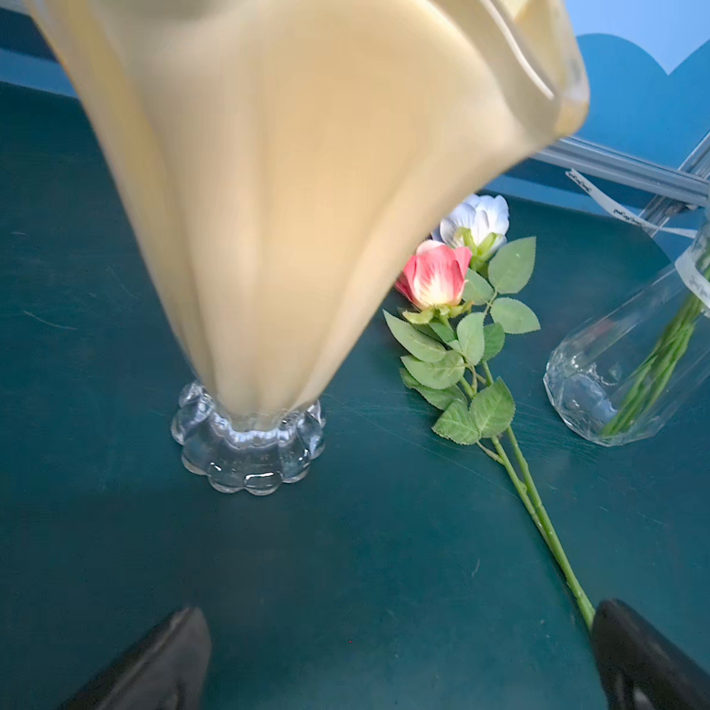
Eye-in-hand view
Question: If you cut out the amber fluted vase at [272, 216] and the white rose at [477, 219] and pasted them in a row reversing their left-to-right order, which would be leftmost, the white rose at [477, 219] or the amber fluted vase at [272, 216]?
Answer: the white rose

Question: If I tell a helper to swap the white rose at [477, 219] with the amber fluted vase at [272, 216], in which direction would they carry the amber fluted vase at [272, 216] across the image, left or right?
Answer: right

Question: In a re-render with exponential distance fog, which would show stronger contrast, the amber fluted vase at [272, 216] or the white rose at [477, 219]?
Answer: the amber fluted vase

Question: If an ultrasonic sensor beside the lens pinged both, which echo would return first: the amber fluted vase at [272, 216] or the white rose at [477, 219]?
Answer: the amber fluted vase

